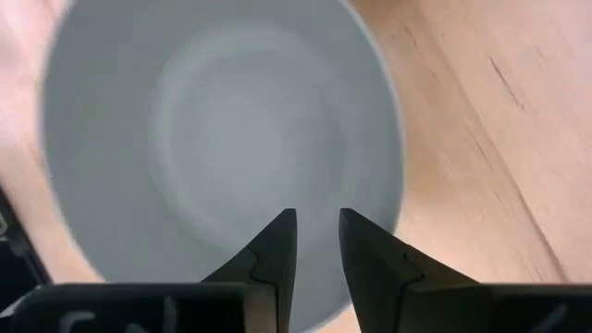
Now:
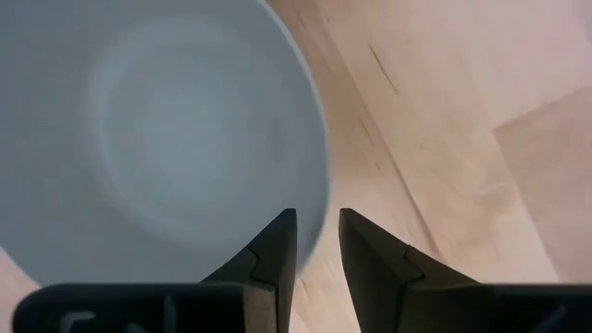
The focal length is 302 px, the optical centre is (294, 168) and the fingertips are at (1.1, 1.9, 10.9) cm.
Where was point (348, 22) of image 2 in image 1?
[465, 37]
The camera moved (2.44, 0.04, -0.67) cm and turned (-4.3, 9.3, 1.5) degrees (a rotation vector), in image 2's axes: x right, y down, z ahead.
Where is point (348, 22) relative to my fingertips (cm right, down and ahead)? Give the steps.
In image 1: (465, 37)
Lens distortion: small
Without the rotation = (465, 37) rotated by (4.3, -9.3, -1.5) degrees = (406, 16)
Parallax in x = 406 - 348 = 58 px
Pixels from centre = 406 - 294 = 112 px
Depth = (focal length * move right - pixels from centre * move ahead) / parallax = (302 * 2.44 - 112 * (-0.67)) / 58 = (736.88 - (-75.04)) / 58 = 811.92 / 58 = 14.0 cm
Right of the camera = (x - centre x) * depth / focal length = (348 - 294) * 14.0 / 302 = 2.5 cm
Down from the camera = (y - centre y) * depth / focal length = (22 - 168) * 14.0 / 302 = -6.8 cm
Offset = (right, down, depth) - fingertips = (2.5, -6.8, 14.0) - (1.1, 1.9, 10.9) = (1.4, -8.7, 3.1) cm
Between the fingers? no
